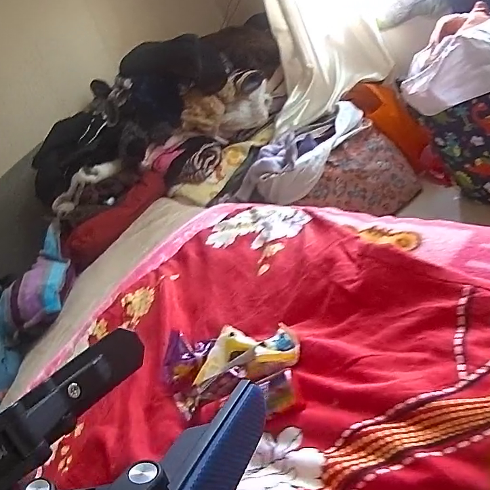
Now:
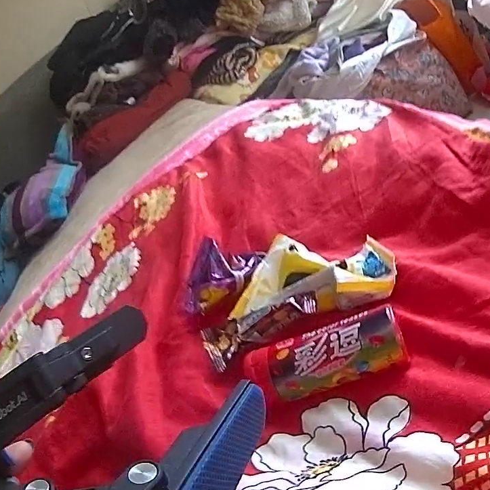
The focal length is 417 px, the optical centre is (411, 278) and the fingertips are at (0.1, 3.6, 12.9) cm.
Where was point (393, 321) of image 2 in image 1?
[290, 379]
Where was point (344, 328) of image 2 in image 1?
[259, 385]
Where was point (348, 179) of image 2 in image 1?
[275, 280]
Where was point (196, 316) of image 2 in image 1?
[171, 385]
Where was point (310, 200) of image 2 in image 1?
[248, 297]
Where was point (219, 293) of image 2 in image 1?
[186, 369]
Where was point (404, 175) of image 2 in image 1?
[310, 274]
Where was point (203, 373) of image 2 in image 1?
[177, 422]
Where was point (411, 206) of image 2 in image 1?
[315, 297]
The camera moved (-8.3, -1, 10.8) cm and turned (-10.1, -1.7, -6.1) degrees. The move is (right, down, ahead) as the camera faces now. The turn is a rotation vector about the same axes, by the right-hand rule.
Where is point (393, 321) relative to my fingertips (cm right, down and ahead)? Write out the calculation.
Match in image 1: (290, 379)
Lens distortion: too large to triangulate
Depth ≈ 21.6 cm
Right of the camera = (x − centre x) × depth / focal length = (393 − 411) × 21.6 / 417 = -0.9 cm
Down from the camera = (y − centre y) × depth / focal length = (321 − 278) × 21.6 / 417 = 2.2 cm
Offset = (right, down, depth) − fingertips = (-0.9, 2.2, 21.6) − (0.1, 3.6, 12.9) = (-1.0, -1.4, 8.7) cm
Would closing now pinch that exact spot? no
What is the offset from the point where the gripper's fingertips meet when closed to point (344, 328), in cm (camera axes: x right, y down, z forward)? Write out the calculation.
Match in image 1: (259, 385)
Lens distortion: too large to triangulate
Depth ≈ 21.8 cm
Right of the camera = (x − centre x) × depth / focal length = (344 − 411) × 21.8 / 417 = -3.5 cm
Down from the camera = (y − centre y) × depth / focal length = (328 − 278) × 21.8 / 417 = 2.6 cm
Offset = (right, down, depth) − fingertips = (-3.5, 2.6, 21.8) − (0.1, 3.6, 12.9) = (-3.6, -1.0, 8.9) cm
Would closing now pinch that exact spot? no
